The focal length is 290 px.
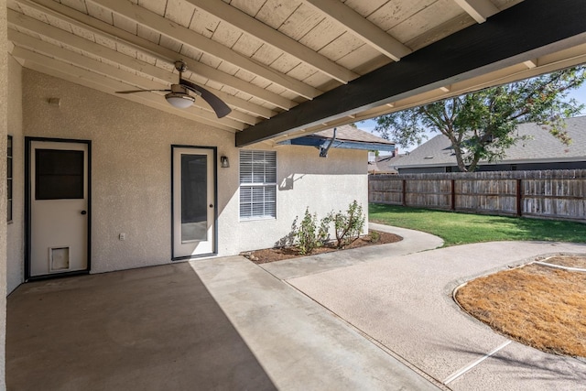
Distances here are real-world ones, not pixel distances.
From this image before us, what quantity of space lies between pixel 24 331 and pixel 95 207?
2.47 meters

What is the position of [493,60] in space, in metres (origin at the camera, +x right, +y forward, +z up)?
(1.37, 1.98, 0.92)

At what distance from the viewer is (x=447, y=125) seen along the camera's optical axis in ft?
55.9

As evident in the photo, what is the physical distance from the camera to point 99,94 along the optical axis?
17.3 ft

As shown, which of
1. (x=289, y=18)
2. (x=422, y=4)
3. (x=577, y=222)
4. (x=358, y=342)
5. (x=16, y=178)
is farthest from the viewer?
(x=577, y=222)

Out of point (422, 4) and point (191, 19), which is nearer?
point (422, 4)

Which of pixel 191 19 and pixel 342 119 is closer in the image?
pixel 191 19

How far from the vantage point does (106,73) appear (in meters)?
4.39

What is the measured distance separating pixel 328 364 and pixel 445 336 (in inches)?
54.5

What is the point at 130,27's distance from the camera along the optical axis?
10.3 ft

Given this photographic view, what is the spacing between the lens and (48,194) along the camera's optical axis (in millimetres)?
5004

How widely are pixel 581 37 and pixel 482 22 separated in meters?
0.58

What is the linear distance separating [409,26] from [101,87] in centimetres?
525

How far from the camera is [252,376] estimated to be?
8.32ft

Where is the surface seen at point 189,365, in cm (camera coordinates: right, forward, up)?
(-97, 271, -160)

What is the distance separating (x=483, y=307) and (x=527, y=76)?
9.40 ft

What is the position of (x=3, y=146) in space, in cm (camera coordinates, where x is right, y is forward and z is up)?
(-158, 157, 27)

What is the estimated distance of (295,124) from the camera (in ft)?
14.1

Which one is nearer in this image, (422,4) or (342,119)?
(422,4)

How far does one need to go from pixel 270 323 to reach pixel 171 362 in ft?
3.73

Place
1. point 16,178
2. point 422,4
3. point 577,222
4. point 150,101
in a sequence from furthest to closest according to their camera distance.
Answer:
point 577,222, point 150,101, point 16,178, point 422,4

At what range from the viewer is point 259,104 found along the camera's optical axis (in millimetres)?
4789

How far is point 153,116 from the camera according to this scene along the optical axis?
5.69 meters
